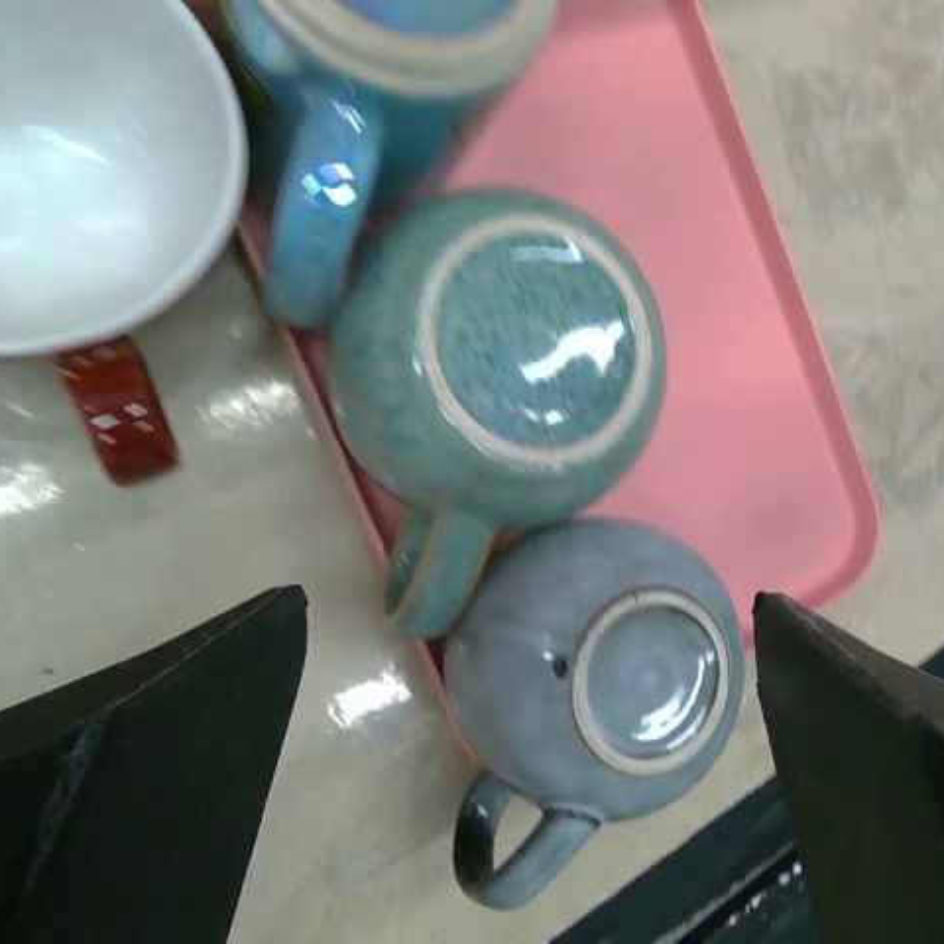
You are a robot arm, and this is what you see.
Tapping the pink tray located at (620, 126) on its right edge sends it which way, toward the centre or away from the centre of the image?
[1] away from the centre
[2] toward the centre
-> 2
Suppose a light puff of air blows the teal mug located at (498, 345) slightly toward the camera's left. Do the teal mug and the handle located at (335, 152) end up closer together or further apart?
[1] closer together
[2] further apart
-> 1
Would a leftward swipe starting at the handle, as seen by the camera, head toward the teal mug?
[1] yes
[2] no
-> 2
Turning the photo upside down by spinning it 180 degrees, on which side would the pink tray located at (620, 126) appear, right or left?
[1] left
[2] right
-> 1
